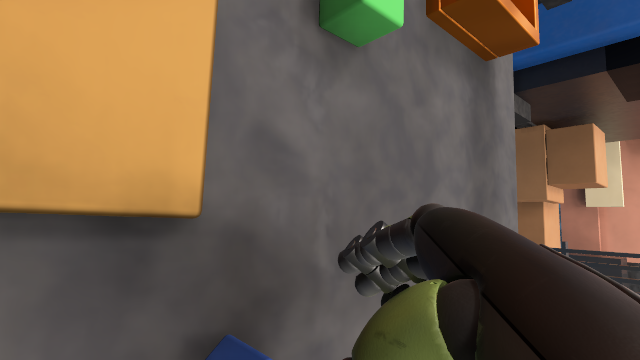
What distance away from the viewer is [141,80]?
0.497 ft

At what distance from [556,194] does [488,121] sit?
8.634 ft

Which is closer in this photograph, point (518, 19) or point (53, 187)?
point (53, 187)

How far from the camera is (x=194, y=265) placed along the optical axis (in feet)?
0.579

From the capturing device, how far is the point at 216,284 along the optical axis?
18.3 centimetres

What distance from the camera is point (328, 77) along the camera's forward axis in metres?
0.249

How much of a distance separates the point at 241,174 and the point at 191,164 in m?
0.038

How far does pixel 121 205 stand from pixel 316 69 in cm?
15.5

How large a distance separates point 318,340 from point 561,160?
272.7cm

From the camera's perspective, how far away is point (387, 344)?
0.084 meters

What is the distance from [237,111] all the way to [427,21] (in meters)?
0.247

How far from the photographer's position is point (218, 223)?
186 mm

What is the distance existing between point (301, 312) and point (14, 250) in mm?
149

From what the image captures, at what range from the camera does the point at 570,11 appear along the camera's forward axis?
5.535ft

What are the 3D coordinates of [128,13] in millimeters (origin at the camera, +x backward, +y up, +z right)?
(-150, 73, -84)

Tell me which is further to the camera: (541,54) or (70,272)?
(541,54)

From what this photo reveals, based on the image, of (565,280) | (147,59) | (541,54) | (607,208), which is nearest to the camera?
(565,280)

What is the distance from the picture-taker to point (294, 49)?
23.0 cm

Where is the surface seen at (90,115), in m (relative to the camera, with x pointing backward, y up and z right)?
(-0.138, 0.026, -0.092)

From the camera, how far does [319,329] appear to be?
22.8 centimetres

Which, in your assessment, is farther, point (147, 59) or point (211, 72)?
point (211, 72)

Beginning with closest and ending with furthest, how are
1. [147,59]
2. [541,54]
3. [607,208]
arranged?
1. [147,59]
2. [541,54]
3. [607,208]

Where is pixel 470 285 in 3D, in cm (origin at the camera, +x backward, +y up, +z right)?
(-8.3, -2.6, 3.7)
